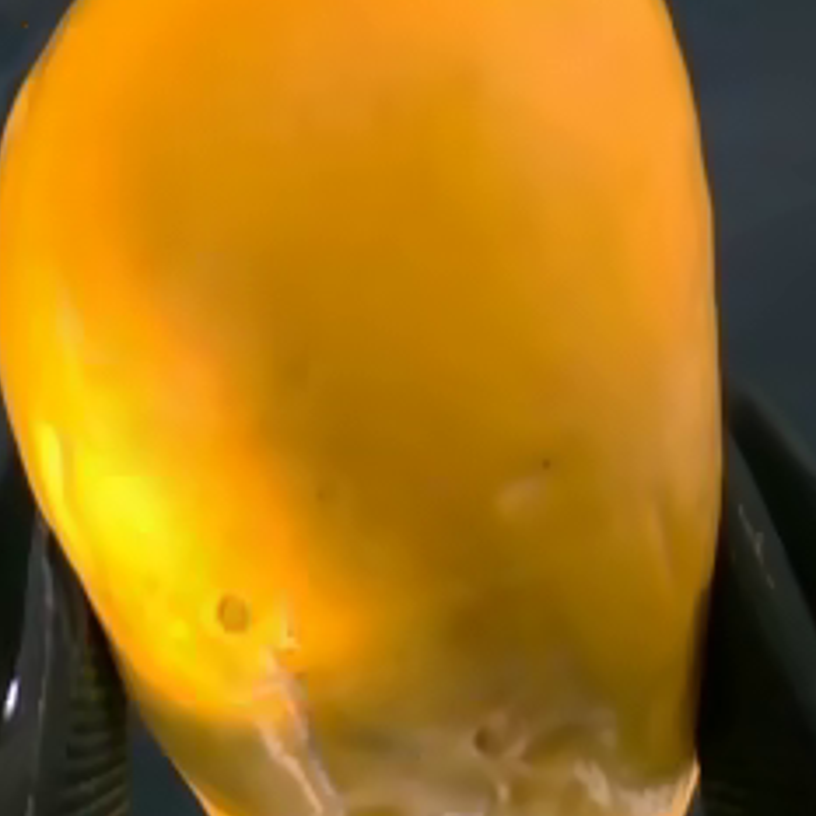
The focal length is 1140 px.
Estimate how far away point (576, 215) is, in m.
0.067
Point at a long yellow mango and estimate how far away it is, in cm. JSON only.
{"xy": [362, 362], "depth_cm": 6.8}
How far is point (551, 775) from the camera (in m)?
0.088
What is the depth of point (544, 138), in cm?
6.6
